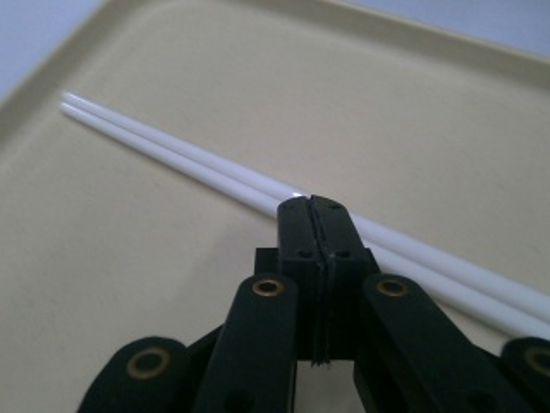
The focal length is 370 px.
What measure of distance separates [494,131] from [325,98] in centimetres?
6.1

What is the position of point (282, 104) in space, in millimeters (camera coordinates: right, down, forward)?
(3, -38, 139)

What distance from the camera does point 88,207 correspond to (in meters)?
0.122

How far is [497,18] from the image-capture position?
158mm

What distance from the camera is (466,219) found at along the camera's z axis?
0.389ft

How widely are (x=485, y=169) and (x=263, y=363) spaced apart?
0.109 metres

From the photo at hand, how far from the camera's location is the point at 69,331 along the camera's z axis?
106 mm

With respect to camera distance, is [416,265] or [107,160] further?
[107,160]

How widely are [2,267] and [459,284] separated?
0.134 meters

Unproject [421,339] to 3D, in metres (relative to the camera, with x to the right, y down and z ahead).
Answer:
(0.022, 0.020, 0.057)

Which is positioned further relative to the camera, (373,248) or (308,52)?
(308,52)

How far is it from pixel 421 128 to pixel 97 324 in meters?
0.124

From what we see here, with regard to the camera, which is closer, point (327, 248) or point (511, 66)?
point (327, 248)

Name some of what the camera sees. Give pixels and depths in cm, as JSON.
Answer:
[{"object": "chopsticks", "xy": [189, 159], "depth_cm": 12.9}]

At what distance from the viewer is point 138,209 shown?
122mm

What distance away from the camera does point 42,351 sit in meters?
0.104

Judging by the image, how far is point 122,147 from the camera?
0.132m

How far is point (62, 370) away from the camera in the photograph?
10.2 centimetres
